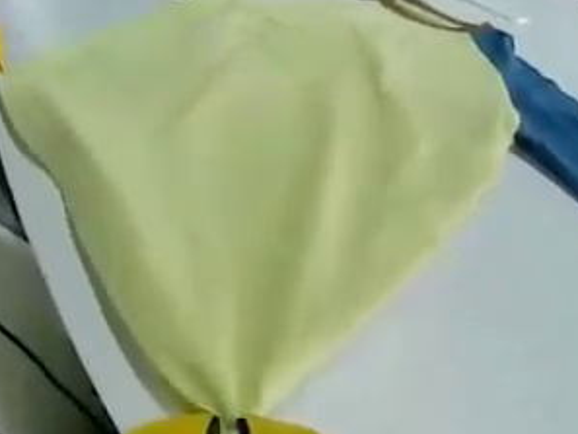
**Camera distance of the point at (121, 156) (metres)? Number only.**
0.205

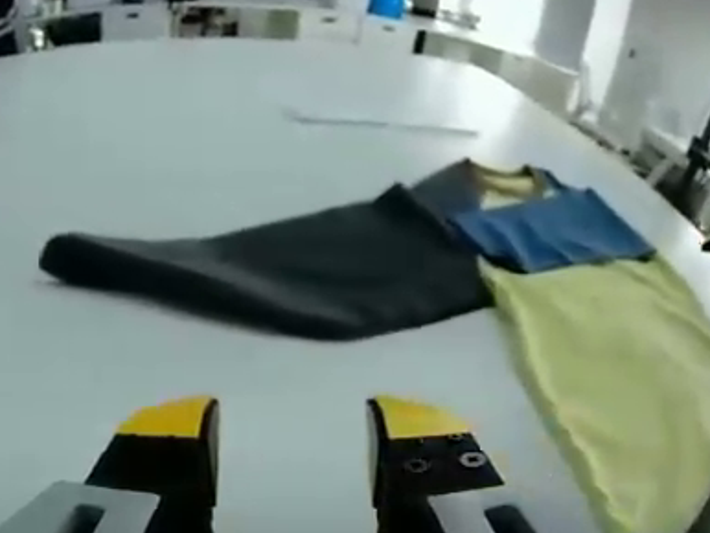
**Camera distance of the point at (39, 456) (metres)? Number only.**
0.126

